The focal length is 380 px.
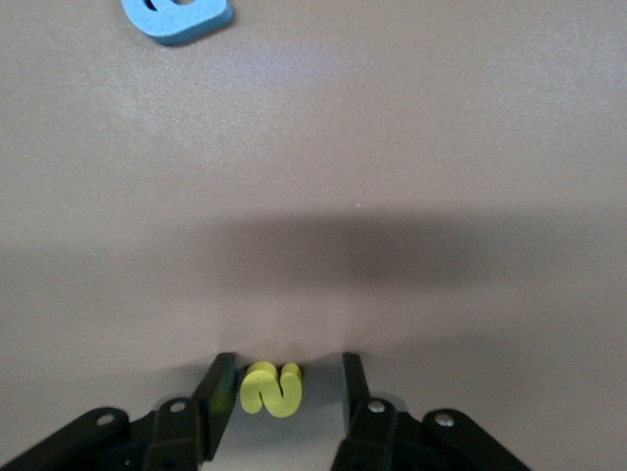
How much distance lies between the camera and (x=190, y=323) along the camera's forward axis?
0.496 ft

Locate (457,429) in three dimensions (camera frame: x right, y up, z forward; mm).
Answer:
(39, -53, 103)

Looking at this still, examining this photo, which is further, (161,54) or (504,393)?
(504,393)

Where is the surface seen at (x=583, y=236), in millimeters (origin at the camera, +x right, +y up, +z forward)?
(108, 0, 152)

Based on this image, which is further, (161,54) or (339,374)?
(339,374)

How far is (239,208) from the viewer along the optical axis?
145mm

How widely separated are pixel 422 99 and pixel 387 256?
0.061 m

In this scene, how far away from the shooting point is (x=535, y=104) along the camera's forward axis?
14.3 cm

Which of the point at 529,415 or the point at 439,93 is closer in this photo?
the point at 439,93

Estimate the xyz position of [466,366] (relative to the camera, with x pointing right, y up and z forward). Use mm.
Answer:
(63, -54, 158)

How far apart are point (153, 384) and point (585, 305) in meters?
0.182

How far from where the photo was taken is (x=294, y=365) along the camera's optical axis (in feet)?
0.505

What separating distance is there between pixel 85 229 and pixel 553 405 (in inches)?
8.13

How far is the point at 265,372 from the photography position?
0.146 m

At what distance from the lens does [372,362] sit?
6.17 inches

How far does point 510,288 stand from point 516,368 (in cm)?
3.5

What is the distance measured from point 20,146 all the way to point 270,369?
0.126 meters

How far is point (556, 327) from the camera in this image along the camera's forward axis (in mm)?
157

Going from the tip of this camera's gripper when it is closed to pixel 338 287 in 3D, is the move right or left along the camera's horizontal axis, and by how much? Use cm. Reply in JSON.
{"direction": "right", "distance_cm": 2.0}

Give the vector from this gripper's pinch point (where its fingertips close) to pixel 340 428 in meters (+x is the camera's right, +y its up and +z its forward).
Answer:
(0.021, -0.022, -0.003)

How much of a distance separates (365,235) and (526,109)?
0.254 feet

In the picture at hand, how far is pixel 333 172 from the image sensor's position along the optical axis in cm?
14.4

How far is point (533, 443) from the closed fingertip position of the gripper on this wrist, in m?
0.111

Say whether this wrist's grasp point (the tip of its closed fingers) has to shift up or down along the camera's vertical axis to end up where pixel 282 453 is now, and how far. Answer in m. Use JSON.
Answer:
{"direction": "down", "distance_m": 0.033}

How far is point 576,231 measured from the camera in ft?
0.496
